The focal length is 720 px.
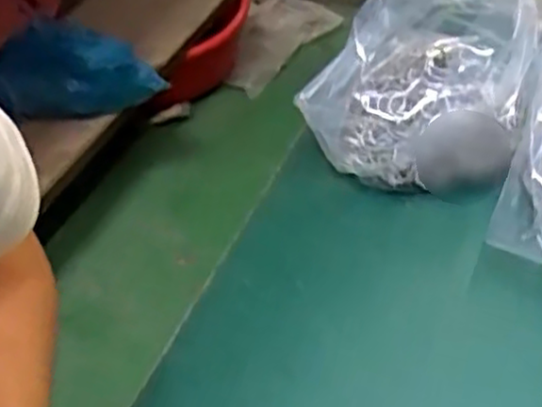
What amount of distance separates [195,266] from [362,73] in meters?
0.92

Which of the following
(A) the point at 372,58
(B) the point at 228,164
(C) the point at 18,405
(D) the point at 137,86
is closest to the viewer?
(C) the point at 18,405

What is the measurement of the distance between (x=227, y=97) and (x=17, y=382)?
1.31 meters

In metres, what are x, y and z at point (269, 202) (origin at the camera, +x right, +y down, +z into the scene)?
(0.000, 0.000, 0.484)

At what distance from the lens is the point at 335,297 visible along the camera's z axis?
1.486ft

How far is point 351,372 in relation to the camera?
1.375 ft

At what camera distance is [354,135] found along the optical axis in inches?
19.64

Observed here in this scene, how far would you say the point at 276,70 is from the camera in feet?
5.41

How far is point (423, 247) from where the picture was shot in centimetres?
46.9

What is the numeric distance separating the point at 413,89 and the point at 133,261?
92.2cm

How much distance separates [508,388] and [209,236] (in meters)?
1.06

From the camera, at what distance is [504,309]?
16.94 inches

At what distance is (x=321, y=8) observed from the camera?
1.70m

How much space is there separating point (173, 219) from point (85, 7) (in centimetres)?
49.7

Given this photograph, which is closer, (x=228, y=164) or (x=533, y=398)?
(x=533, y=398)

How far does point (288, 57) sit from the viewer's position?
1651 mm

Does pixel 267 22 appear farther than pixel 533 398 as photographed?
Yes

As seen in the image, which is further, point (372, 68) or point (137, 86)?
point (137, 86)

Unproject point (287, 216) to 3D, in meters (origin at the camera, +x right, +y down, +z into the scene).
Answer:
(0.012, 0.009, 0.481)

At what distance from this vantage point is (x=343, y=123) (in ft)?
1.61

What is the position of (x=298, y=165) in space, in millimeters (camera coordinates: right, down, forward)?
(20, -26, 511)

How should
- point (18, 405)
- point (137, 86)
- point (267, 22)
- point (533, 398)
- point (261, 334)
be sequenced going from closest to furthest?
point (18, 405)
point (533, 398)
point (261, 334)
point (137, 86)
point (267, 22)

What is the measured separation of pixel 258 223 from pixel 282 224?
0.051ft
